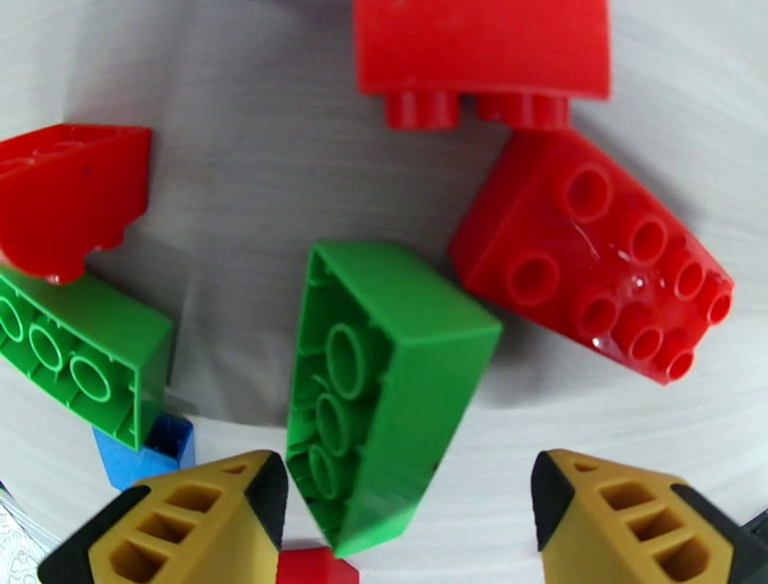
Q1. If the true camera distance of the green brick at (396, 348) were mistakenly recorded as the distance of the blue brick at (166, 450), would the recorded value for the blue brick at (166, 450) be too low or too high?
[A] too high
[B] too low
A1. B

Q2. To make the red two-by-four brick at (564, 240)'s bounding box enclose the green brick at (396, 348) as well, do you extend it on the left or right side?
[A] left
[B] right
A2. A

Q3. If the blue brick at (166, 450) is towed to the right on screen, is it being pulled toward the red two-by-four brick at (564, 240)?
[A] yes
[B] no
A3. A

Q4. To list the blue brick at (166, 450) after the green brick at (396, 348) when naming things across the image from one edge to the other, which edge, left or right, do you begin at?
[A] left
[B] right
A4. B

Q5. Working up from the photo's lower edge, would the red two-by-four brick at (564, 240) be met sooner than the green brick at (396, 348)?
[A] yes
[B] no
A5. B

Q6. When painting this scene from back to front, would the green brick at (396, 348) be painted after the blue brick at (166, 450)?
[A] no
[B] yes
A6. B

